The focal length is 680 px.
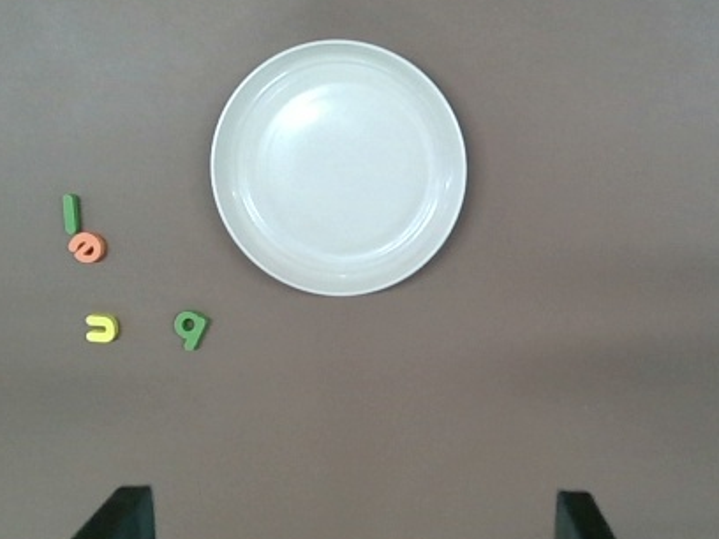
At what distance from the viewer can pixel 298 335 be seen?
0.588 m

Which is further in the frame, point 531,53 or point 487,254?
point 487,254

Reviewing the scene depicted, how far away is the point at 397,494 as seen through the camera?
611mm

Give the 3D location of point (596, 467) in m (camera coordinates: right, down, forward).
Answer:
(0.210, 0.176, 0.591)

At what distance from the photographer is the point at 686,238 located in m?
0.546

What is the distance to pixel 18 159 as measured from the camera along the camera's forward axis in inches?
22.61

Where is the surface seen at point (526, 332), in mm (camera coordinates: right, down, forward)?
(142, 53, 572)

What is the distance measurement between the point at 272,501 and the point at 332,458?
69mm

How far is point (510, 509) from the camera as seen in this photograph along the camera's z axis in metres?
0.605

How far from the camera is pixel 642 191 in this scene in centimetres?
54.1

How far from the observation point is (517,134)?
1.772 ft

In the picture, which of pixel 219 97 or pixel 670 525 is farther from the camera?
pixel 670 525

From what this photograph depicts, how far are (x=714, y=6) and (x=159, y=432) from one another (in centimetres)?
58.2

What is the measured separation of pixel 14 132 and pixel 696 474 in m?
0.650

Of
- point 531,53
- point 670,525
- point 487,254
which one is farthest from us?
point 670,525

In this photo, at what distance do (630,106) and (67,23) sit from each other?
45.1 centimetres

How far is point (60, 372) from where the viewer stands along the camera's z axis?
24.06 inches

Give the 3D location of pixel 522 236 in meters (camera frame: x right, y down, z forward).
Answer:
(0.135, -0.027, 0.556)

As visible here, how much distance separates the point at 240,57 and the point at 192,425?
31.7cm

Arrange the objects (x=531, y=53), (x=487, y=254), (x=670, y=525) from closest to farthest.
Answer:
(x=531, y=53) < (x=487, y=254) < (x=670, y=525)

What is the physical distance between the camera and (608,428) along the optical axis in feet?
1.914

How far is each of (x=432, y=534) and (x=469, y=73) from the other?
0.405m
